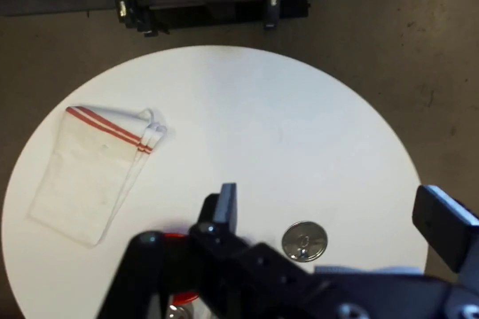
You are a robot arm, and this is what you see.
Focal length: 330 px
**Question:** Edge to edge, how wide is the towel?
**Answer:** I'd put it at 0.161 meters.

**Question:** camera to the towel distance pls
**Answer:** Roughly 0.586 meters.

